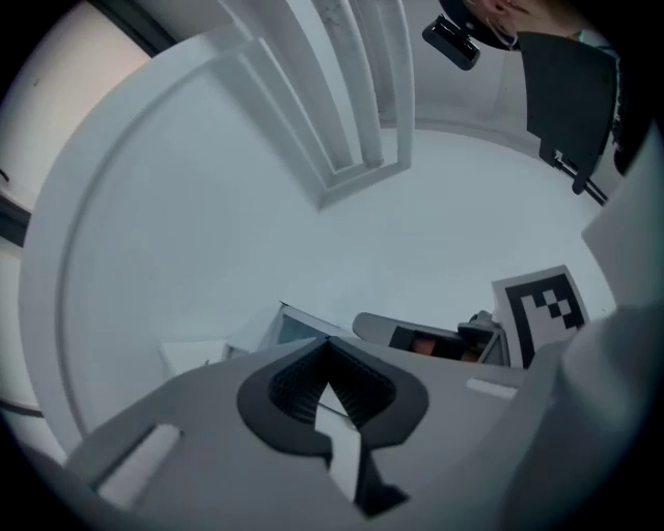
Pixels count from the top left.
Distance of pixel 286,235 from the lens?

30.6 inches.

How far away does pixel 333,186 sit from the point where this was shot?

39.8 inches.

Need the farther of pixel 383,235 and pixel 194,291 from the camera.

Pixel 383,235.

